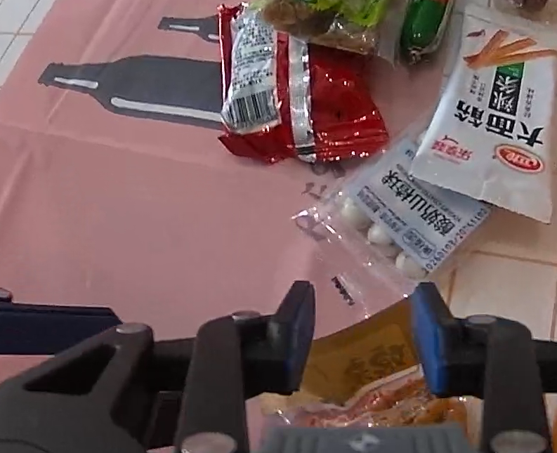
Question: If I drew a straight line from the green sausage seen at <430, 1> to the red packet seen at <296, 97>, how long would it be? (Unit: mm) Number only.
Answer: 97

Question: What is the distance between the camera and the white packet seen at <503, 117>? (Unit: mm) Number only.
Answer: 230

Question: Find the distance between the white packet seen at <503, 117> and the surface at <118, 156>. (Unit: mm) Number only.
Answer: 210

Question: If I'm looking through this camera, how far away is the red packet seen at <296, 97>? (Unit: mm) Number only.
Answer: 257

